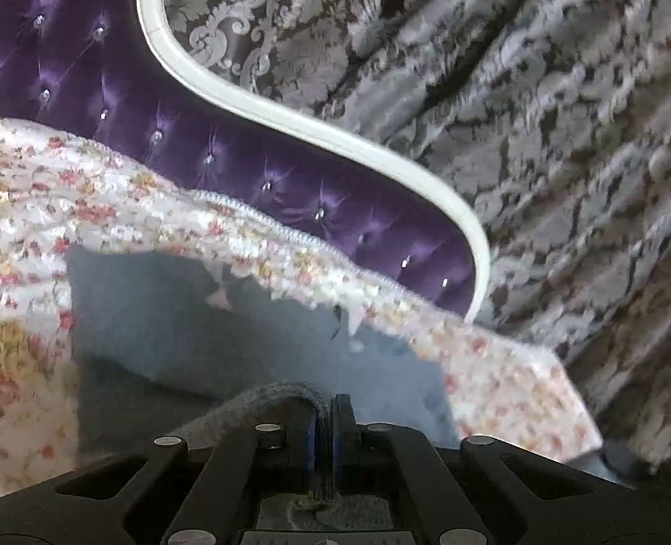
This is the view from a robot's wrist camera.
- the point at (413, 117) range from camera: 718 millimeters
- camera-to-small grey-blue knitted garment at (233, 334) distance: 410 millimeters
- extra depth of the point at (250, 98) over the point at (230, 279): 188 millimeters
